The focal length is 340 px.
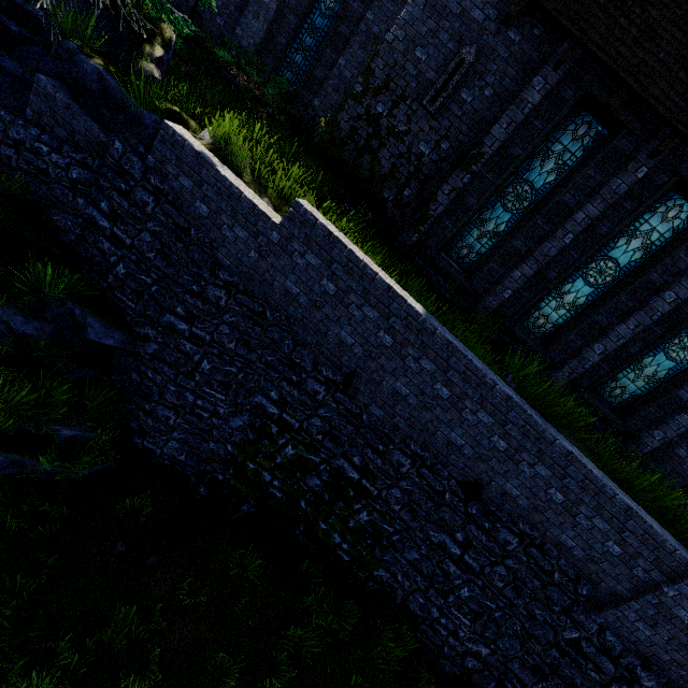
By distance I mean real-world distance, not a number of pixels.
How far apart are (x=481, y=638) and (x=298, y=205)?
9.99 metres

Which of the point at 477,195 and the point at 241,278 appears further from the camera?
the point at 477,195

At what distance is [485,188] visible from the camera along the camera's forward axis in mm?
9258

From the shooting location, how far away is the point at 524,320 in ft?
33.4

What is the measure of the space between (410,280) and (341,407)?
3985mm

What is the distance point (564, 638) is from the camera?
7.23 m

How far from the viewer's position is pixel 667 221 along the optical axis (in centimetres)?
858

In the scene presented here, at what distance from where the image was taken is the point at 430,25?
8711 mm

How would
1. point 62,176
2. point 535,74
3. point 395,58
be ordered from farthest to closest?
point 395,58, point 535,74, point 62,176

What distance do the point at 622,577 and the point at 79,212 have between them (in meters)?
13.5

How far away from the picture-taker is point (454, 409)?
22.1ft

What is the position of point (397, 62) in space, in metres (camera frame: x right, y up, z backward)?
(1.41, 7.47, -9.14)

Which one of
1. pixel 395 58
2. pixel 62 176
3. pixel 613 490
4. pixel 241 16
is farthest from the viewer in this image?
pixel 241 16

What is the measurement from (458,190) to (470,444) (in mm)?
6596

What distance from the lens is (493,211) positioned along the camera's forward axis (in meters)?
9.56

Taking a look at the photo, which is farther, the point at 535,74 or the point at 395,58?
the point at 395,58

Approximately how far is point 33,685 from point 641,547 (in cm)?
1046

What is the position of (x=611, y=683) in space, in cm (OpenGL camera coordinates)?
(556, -706, -716)

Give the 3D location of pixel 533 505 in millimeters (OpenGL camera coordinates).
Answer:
(3792, -3233, -6875)

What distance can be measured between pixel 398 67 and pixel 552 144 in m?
4.50

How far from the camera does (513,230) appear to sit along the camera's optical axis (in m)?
9.43

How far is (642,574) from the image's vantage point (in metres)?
6.66

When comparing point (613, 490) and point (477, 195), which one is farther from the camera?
point (477, 195)
